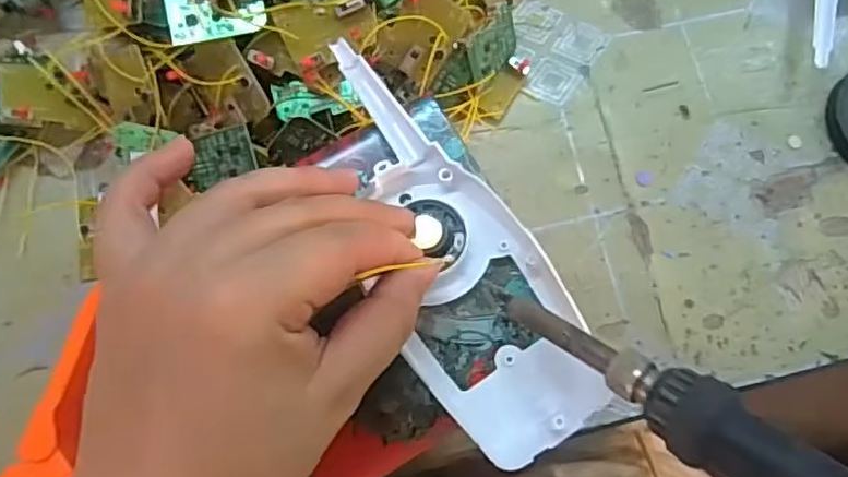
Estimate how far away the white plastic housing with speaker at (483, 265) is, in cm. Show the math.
Endpoints: (331, 45), (586, 427)
Physical span ≈ 16.8 cm
Span in pixels = √((586 - 331)² + (427 - 45)²) = 459 px
Focal length ≈ 690 px
Depth = focal length · physical span / span in pixels = 690 · 16.8 / 459 = 25.3 cm
